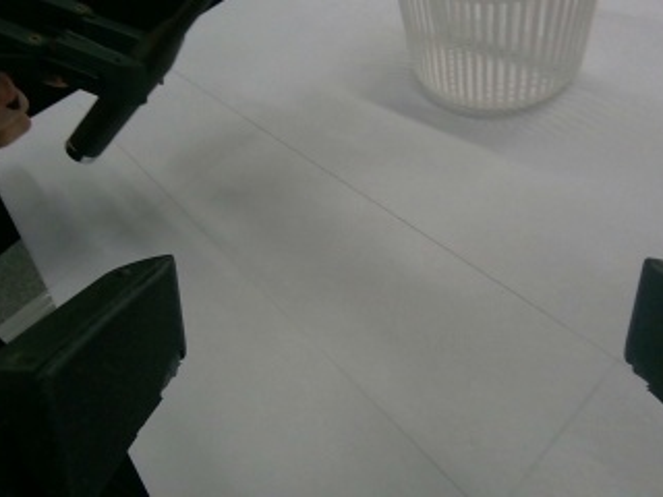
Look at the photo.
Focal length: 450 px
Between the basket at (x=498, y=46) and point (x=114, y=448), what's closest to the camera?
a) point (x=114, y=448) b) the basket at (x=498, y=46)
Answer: a
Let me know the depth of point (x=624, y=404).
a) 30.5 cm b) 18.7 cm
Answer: b
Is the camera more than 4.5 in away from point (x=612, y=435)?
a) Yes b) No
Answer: a
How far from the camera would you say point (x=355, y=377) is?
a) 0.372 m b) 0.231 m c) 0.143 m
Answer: b
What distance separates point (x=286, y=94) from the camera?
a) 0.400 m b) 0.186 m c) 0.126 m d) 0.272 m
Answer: a
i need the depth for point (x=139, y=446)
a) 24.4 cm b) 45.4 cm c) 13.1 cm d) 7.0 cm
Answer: a
